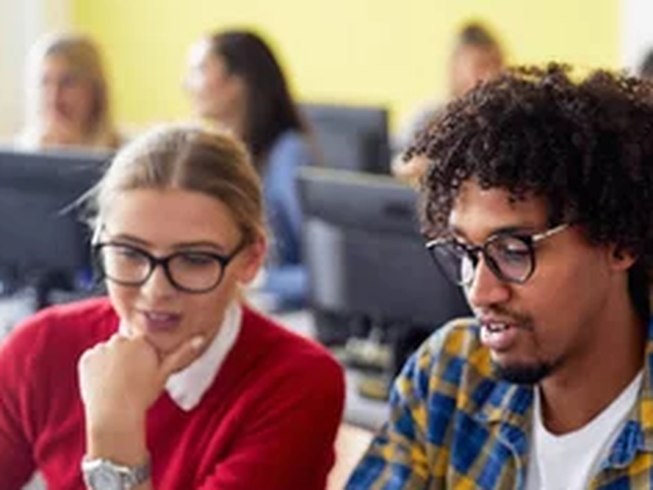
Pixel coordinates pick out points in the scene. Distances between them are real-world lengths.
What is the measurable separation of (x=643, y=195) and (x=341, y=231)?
138 cm

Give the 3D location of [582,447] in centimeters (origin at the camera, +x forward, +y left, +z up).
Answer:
(150, -25, -20)

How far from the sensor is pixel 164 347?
183cm

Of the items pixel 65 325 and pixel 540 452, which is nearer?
pixel 540 452

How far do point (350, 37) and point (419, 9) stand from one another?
0.36m

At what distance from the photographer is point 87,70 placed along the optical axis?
4468 millimetres

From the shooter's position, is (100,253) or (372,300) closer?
(100,253)

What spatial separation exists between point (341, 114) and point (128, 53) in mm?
2825

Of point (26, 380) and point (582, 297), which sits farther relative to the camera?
point (26, 380)

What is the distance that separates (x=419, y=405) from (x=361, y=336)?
1.39 m

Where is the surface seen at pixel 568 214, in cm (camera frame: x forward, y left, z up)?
(147, -23, 3)

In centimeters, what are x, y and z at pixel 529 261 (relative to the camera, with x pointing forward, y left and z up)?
(148, -19, -2)

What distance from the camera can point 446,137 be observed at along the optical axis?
60.6 inches

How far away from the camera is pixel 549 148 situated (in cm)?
149

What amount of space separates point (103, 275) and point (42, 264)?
5.01 ft

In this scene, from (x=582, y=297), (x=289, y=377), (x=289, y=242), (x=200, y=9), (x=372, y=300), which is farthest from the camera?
(x=200, y=9)

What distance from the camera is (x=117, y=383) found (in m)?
1.69

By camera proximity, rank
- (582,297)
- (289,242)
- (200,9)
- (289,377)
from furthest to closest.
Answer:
(200,9), (289,242), (289,377), (582,297)

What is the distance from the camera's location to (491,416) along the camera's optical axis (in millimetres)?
1553

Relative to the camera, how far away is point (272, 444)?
5.75 feet

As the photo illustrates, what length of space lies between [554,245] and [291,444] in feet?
1.44

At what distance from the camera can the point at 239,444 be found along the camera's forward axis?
178cm

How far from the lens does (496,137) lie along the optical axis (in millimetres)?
1497
